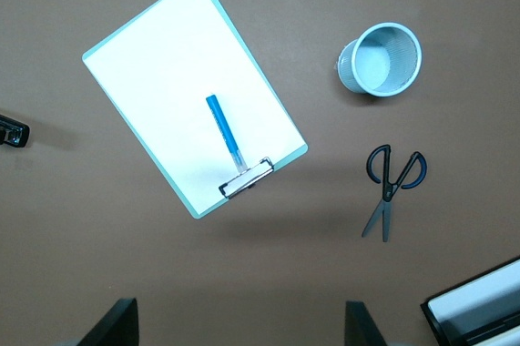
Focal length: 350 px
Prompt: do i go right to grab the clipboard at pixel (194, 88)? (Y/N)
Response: N

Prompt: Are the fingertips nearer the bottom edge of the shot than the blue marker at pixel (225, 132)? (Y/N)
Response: Y

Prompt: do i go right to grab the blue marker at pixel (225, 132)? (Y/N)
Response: N

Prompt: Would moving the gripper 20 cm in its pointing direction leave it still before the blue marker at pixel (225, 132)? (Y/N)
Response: Y

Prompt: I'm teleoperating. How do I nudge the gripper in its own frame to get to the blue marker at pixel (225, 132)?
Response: 5.1 cm to the left, 9.1 cm up, 39.4 cm forward

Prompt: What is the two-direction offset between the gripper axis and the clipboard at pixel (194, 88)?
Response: 9.9 cm to the left, 15.8 cm up

